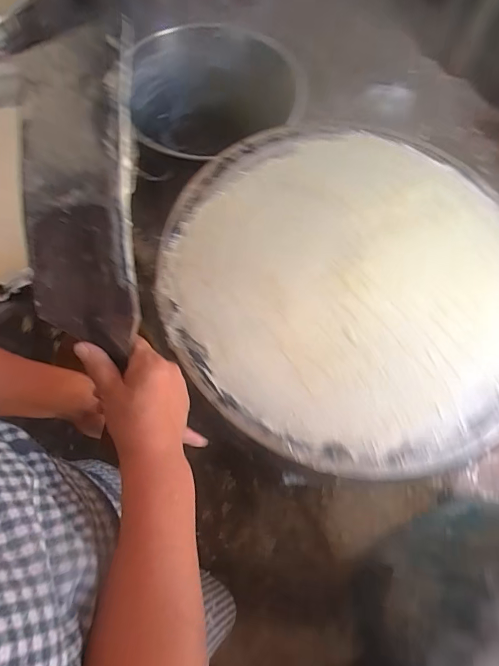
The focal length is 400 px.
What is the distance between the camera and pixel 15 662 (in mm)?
171

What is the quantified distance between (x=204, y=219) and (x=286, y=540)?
92.8cm

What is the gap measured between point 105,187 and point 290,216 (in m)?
0.422

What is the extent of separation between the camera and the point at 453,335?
606 millimetres

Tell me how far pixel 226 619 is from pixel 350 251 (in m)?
0.585

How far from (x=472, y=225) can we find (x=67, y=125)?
2.115ft

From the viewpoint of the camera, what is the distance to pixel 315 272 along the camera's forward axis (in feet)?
2.018

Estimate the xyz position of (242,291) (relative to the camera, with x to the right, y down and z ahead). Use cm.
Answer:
(-1.1, -6.5, 61.7)

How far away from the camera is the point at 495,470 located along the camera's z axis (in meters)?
1.268

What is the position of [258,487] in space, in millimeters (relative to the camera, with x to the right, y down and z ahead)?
(26, 456, 1178)

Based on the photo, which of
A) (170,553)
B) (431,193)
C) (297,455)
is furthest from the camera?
(431,193)

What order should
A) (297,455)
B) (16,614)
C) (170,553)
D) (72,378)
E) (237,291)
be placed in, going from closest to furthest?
(16,614) → (170,553) → (72,378) → (297,455) → (237,291)

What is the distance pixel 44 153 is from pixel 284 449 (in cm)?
43.1

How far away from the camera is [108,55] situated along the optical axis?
0.926ft

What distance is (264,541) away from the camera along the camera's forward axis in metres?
1.146

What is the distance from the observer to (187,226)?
0.666 m

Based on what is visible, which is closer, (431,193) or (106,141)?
(106,141)

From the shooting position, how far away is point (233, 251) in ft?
2.113

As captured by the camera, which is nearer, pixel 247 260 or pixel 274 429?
pixel 274 429

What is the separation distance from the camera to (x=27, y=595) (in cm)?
19.6

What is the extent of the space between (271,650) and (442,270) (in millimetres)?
1069

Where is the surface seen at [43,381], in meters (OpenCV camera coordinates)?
(-0.212, 0.050, 0.409)

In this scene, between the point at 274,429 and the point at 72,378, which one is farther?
the point at 274,429
